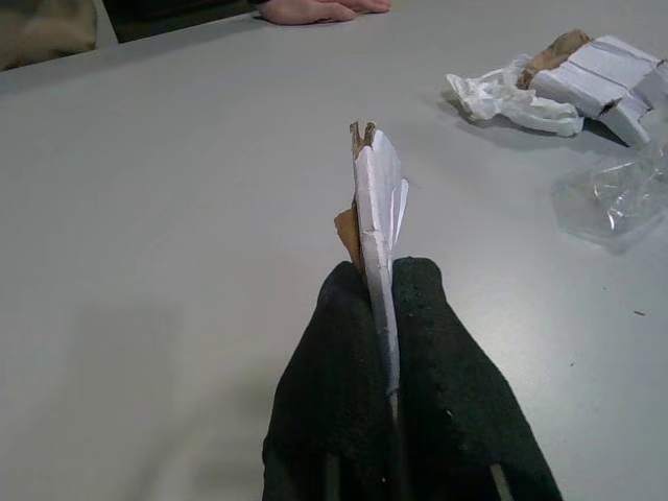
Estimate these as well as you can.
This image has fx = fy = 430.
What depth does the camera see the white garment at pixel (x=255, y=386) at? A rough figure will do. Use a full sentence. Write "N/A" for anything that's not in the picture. N/A
From the camera's point of view, is the paper scrap at pixel (x=377, y=197) more than 3.6 cm away? (yes/no)
Write "N/A" for anything that's not in the picture. Yes
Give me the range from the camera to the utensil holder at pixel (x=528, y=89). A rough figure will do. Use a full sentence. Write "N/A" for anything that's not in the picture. N/A
If you stretched a string from the surface at (x=180, y=92) straight to the surface at (x=579, y=290), how long would it be? A rough figure will do. Use a full sentence. The surface at (x=180, y=92) and the surface at (x=579, y=290) sit about 37 cm from each other.
How far is the surface at (x=254, y=211) from where the picture was taken? A rough figure will do. Use a full sentence. The depth at the surface at (x=254, y=211) is 25 cm.
